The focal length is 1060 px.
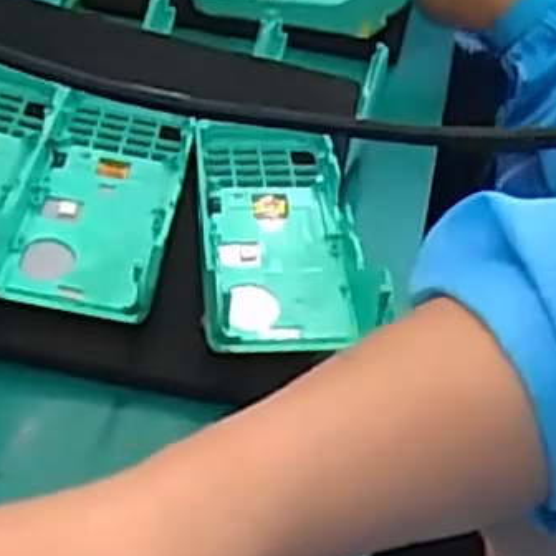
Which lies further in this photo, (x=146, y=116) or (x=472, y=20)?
(x=472, y=20)

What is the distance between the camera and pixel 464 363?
0.332m

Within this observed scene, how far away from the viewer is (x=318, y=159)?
1.884 feet

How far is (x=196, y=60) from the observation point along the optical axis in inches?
25.22

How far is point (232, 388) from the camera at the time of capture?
1.590 ft

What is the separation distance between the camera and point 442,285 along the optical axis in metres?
0.365

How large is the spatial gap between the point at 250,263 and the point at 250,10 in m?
0.350

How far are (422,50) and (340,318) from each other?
36.2 centimetres

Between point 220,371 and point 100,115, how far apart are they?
6.88 inches

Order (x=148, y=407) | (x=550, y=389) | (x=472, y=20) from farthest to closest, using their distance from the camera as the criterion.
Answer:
(x=472, y=20)
(x=148, y=407)
(x=550, y=389)

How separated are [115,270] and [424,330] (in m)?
0.205

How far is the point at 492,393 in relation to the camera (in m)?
0.327

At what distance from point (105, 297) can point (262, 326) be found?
0.075 m

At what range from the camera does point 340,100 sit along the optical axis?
66.1 cm

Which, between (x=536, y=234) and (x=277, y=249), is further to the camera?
(x=277, y=249)

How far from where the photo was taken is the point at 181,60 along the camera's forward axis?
2.095 ft

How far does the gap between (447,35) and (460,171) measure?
103 millimetres

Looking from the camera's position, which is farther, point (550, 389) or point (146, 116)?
point (146, 116)

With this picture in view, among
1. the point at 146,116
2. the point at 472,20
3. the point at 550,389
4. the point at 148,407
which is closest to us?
the point at 550,389

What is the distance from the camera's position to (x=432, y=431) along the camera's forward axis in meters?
0.319

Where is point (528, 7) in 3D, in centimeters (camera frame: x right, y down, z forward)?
(17.9, -19.3, 74.8)

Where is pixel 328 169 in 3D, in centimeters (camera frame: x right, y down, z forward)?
(2.7, -5.9, 57.0)

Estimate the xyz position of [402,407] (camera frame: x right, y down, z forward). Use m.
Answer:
(0.038, 0.039, 0.320)
